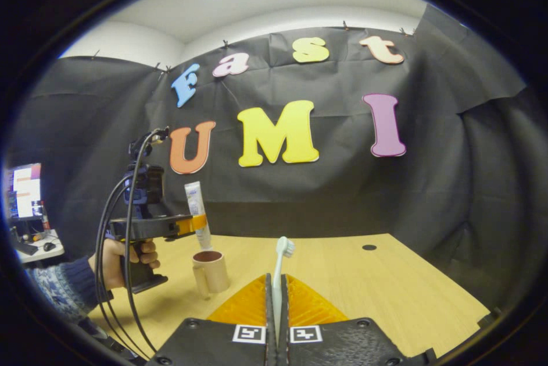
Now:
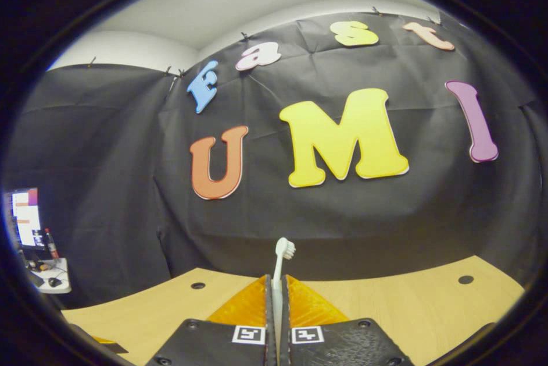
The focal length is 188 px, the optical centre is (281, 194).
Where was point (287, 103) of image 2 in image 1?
[244, 108]
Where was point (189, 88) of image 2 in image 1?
[173, 84]
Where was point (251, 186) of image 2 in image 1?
[213, 165]
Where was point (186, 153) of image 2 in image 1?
[167, 138]
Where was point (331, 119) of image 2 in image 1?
[271, 121]
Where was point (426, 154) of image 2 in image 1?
[333, 148]
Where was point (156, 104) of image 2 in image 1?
[145, 95]
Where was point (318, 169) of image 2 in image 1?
[258, 155]
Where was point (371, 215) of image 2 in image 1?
[289, 187]
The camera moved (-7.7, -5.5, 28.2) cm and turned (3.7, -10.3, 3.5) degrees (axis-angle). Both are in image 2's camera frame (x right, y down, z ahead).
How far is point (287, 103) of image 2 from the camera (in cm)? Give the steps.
Same point in image 1: (244, 108)
Lens distortion: too large to triangulate
Estimated depth ~ 60.6 cm
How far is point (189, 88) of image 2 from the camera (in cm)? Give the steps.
Same point in image 1: (173, 84)
Lens distortion: too large to triangulate
Estimated depth ~ 91.2 cm
